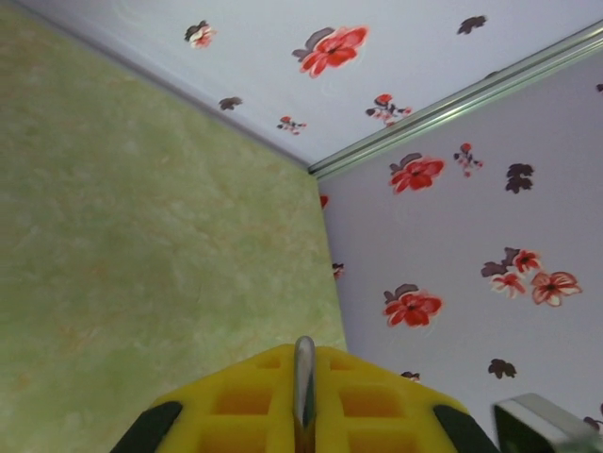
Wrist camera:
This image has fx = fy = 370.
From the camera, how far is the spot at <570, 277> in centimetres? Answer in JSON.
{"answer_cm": 59.5}
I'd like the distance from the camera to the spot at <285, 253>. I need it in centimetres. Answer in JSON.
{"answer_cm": 67.7}
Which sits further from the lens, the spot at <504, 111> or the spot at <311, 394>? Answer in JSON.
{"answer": "spot at <504, 111>"}
